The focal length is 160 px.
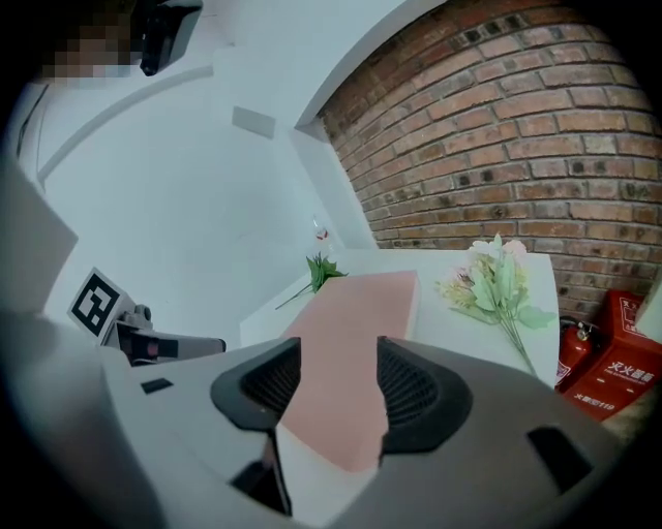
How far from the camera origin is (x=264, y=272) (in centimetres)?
72.4

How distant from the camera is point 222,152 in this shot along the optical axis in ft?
1.924

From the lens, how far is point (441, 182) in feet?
1.490

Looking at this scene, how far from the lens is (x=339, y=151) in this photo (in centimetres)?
70.0

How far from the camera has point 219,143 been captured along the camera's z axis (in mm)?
571

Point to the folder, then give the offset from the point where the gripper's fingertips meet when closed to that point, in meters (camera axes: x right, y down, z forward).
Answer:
(357, 332), offset (0.047, 0.058, 0.129)

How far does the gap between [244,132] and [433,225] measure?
1.030 metres

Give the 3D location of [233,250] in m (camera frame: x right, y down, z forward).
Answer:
(-0.453, -0.056, 0.651)

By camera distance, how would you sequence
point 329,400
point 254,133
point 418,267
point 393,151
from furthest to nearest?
point 254,133, point 393,151, point 418,267, point 329,400

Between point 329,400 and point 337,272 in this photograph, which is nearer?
point 329,400

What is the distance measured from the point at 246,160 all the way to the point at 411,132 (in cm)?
74.4

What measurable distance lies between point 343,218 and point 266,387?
2.578 feet

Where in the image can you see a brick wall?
[498,135]

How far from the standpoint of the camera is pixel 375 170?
2.060ft

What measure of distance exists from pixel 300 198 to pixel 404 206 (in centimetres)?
52.5

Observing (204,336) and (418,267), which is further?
(204,336)

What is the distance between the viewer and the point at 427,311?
0.266 metres

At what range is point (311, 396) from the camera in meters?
0.170

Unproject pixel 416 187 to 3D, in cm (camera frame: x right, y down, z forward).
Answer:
(33.0, -29.5, 53.8)
